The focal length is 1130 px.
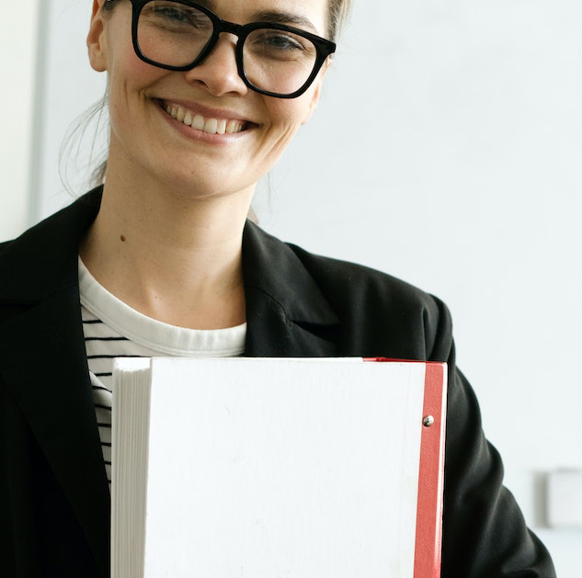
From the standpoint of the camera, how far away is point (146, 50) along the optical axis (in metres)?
0.85

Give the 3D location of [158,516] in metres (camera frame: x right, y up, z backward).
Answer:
(-0.08, -0.14, -0.69)

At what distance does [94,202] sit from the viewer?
0.98 m

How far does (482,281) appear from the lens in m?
1.63

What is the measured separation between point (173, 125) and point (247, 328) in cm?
17

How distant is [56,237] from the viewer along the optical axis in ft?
3.03

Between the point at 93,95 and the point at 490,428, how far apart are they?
29.1 inches

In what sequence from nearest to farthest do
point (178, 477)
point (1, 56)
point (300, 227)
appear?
point (178, 477)
point (300, 227)
point (1, 56)

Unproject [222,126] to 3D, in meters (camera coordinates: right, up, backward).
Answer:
(-0.05, 0.12, -0.86)

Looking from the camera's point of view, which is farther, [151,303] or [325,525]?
[151,303]

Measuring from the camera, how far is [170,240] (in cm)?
91

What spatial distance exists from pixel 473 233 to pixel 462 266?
0.05 m

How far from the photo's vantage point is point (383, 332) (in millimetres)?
951

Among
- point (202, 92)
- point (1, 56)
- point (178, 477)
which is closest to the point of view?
point (178, 477)

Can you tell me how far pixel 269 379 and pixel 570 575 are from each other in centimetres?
101

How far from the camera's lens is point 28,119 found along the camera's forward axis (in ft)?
7.27

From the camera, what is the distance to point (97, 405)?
2.79 ft

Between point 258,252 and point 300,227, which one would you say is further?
point 300,227

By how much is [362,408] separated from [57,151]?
965 mm

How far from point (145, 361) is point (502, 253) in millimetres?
1007

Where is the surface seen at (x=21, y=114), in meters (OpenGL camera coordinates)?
(-0.53, 0.35, -2.21)

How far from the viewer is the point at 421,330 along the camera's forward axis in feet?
3.10
